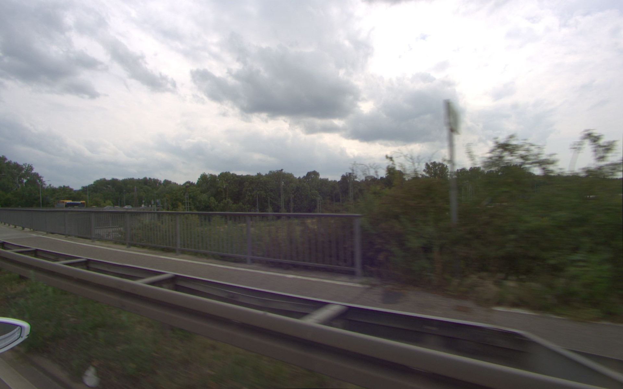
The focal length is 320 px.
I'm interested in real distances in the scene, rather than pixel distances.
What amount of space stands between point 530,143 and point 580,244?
181 cm

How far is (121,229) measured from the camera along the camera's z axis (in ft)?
30.0

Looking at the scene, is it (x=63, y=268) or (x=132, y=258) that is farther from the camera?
(x=132, y=258)

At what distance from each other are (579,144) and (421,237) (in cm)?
318

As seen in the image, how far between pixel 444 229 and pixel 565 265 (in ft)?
4.77

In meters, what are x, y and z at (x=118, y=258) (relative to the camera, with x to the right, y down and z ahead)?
(-4.61, 1.33, 7.59)

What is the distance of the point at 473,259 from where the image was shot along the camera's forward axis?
4.18 meters

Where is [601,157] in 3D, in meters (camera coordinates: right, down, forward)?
(5.13, -0.73, 5.63)

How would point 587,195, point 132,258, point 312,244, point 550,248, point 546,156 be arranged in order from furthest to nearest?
point 132,258 → point 312,244 → point 546,156 → point 587,195 → point 550,248

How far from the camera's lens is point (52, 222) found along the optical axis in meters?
12.8

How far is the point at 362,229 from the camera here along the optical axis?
557 cm

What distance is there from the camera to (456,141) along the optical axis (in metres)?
4.60

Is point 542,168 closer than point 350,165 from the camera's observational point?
Yes

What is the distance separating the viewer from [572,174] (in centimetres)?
498

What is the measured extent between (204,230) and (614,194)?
8109 millimetres

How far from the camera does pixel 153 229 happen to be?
818cm

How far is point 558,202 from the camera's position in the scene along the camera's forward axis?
179 inches

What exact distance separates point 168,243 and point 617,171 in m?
8.78

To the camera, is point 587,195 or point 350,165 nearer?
point 587,195

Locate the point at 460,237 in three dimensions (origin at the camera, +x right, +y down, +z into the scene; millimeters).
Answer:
(2096, 502, 4485)

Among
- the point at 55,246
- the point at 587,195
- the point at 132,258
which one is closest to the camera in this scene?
the point at 587,195

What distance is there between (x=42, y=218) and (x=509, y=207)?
1716 cm

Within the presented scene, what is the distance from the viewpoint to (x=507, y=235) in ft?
14.9
